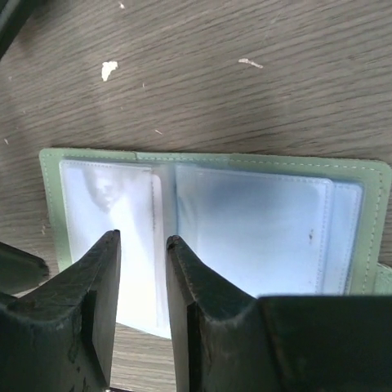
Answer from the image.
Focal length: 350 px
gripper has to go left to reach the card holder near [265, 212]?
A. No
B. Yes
A.
